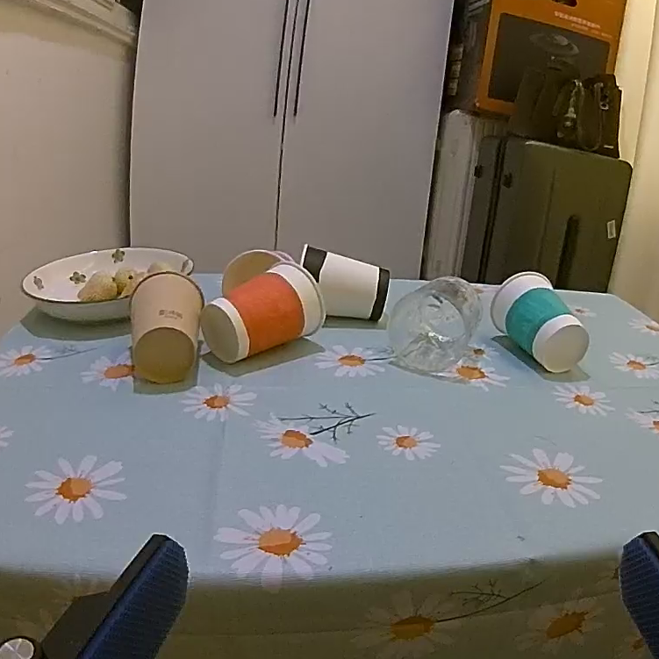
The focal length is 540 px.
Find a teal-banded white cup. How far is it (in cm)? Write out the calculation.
Position in the image: (528, 311)
Edge pixels: (502, 283), (580, 360)
Span in pixels = sqrt((580 - 502)^2 + (360 - 283)^2) = 110 px
Actual span: about 11.0 cm
Depth = focal length * actual span / span in pixels = 540 * 11.0 / 110 = 54.0 cm
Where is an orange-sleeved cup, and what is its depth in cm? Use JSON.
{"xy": [275, 307], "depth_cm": 44.0}
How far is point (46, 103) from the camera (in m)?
0.86
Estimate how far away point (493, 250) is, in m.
1.45
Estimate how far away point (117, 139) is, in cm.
138.2
